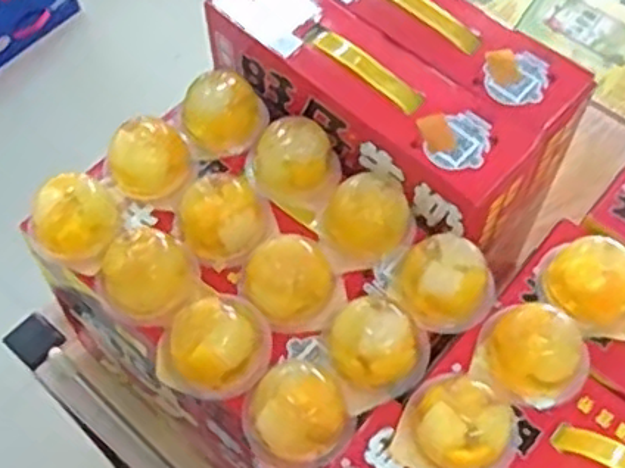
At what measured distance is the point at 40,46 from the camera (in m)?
2.137

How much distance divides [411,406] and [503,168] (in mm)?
168

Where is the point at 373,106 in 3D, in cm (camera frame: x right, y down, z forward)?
(4.3, -9.0, 58.2)

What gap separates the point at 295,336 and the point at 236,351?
0.052 metres

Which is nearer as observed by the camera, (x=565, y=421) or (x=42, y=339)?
(x=565, y=421)

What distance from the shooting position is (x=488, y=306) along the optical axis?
0.549 meters

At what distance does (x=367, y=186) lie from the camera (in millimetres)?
559

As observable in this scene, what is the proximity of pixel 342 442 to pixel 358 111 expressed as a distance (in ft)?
0.760

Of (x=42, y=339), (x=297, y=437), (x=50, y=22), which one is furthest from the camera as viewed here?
(x=50, y=22)

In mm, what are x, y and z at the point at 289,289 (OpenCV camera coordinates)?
(-15, 36, 532)

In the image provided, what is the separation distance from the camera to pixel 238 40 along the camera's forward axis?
646mm

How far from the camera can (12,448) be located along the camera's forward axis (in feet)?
7.929

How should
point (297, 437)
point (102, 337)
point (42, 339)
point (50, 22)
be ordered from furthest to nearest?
1. point (50, 22)
2. point (42, 339)
3. point (102, 337)
4. point (297, 437)

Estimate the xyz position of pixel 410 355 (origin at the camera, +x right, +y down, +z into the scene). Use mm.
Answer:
(62, 76, 516)

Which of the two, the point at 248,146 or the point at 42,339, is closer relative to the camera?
the point at 248,146

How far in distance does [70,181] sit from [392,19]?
0.267 m

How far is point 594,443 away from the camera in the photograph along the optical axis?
49.9 cm

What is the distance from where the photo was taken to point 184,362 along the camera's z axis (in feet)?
1.686

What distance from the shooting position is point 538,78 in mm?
580

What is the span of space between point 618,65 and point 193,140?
72.5 centimetres

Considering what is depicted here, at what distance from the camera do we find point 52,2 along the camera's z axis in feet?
6.784

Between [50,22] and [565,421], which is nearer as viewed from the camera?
[565,421]

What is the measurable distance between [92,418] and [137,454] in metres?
0.054
